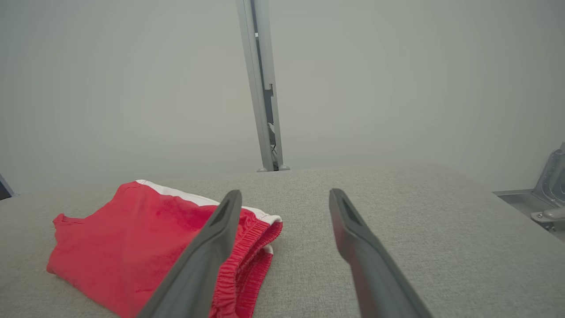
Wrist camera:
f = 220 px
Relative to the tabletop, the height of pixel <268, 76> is 6 inches.
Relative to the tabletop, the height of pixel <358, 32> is 10 inches.
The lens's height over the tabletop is 7 inches.
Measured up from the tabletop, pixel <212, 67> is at 7 inches.
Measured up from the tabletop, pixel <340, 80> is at 5 inches.
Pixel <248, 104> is 3 inches above the tabletop.
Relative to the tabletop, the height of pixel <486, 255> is 0 inches.
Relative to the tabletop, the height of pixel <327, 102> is 3 inches.
